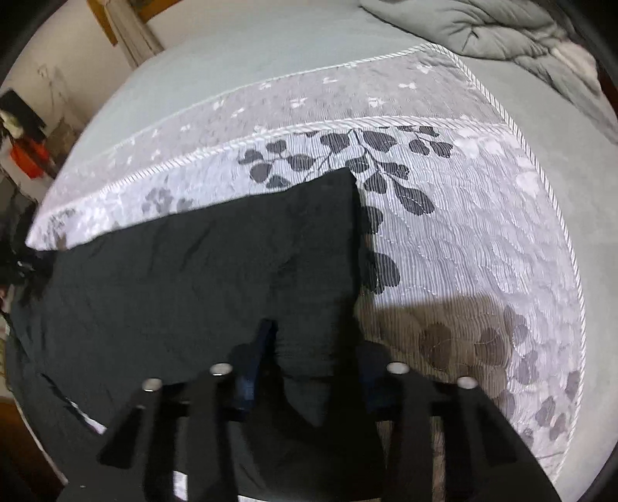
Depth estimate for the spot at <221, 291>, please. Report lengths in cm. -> Approximately 14.2 cm.
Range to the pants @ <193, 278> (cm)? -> Maybe 15.1 cm.
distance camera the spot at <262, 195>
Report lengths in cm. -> 17.7 cm.
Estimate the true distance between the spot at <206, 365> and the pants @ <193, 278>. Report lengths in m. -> Just about 0.060 m.
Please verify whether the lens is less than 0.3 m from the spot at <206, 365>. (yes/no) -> yes
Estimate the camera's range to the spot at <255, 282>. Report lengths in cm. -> The spot at <255, 282> sits about 14.0 cm away.
